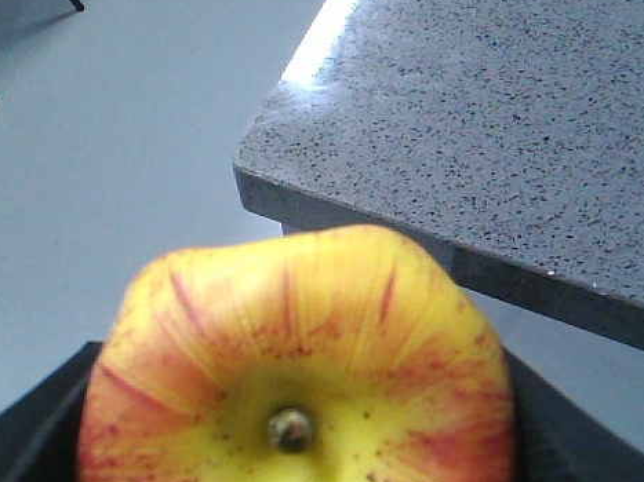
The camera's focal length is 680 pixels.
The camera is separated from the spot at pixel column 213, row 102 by 1.50 m.
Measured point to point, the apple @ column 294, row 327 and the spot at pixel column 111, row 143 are 1.45 m apart.
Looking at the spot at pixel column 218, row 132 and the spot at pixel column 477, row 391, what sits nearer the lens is the spot at pixel column 477, row 391.
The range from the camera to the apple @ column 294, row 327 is 0.09 m.
